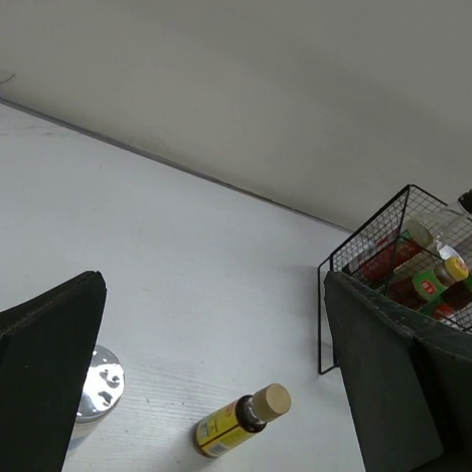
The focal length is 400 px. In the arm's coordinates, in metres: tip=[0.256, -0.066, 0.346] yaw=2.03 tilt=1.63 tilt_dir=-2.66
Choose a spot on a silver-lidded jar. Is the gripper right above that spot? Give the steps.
Silver-lidded jar: at (102, 394)
Going straight down, the gripper lands at: (64, 470)
Gap right in the image ≈ -0.004 m
Gap up in the image ≈ 0.022 m
Image right, in the arm's axes = (cos(yaw), sin(yaw)) = (cos(2.03), sin(2.03)) = (-0.443, 0.896)
Image up, in the arm's axes = (-sin(yaw), cos(yaw)) = (-0.896, -0.443)
Move = gap right * image right + gap up * image up = -0.004 * (-0.443, 0.896) + 0.022 * (-0.896, -0.443) = (-0.018, -0.013) m
Target = tip + move = (0.256, -0.066) + (-0.018, -0.013) = (0.238, -0.079) m
Distance to move = sqrt((-0.018)^2 + (-0.013)^2) = 0.022 m
Lined up (within 0.02 m)? 0.022 >= 0.02, so no
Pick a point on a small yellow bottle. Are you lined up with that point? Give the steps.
Small yellow bottle: at (245, 417)
Going straight down, the gripper lands at: (64, 470)
Gap right in the image ≈ 0.139 m
Gap up in the image ≈ 0.037 m
Image right, in the arm's axes = (cos(yaw), sin(yaw)) = (cos(2.03), sin(2.03)) = (-0.443, 0.896)
Image up, in the arm's axes = (-sin(yaw), cos(yaw)) = (-0.896, -0.443)
Move = gap right * image right + gap up * image up = 0.139 * (-0.443, 0.896) + 0.037 * (-0.896, -0.443) = (-0.095, 0.108) m
Target = tip + move = (0.256, -0.066) + (-0.095, 0.108) = (0.161, 0.042) m
Distance to move = sqrt((-0.095)^2 + 0.108^2) = 0.144 m
Lined up (within 0.02 m)? 0.144 >= 0.02, so no
